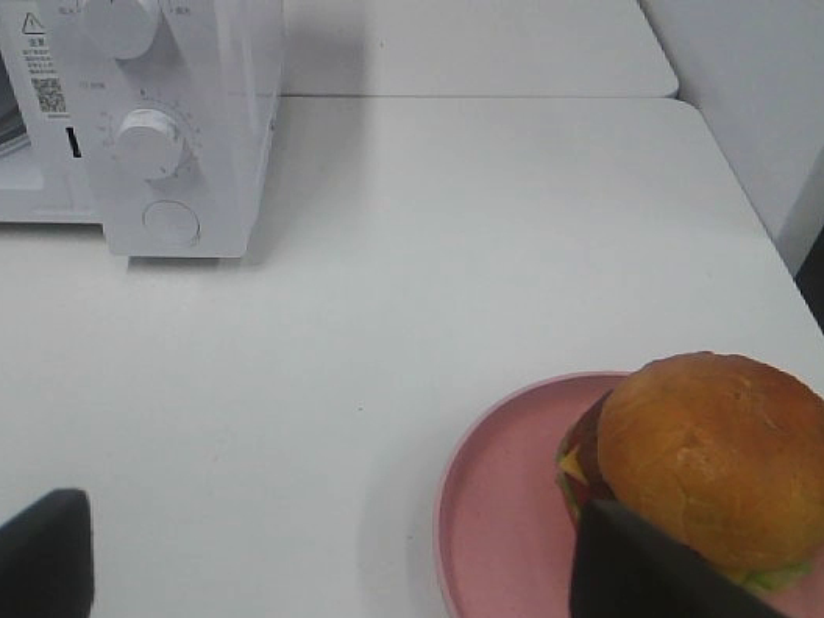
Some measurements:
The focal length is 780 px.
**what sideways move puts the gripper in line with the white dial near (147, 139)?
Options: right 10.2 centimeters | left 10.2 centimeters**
left 10.2 centimeters

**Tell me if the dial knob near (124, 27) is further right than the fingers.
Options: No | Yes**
No

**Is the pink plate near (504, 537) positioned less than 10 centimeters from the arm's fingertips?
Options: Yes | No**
No

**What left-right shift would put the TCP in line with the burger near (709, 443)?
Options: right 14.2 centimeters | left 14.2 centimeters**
right 14.2 centimeters

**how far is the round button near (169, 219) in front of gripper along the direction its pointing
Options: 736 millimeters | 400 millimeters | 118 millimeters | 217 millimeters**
400 millimeters

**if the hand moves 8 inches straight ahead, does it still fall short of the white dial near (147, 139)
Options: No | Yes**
Yes

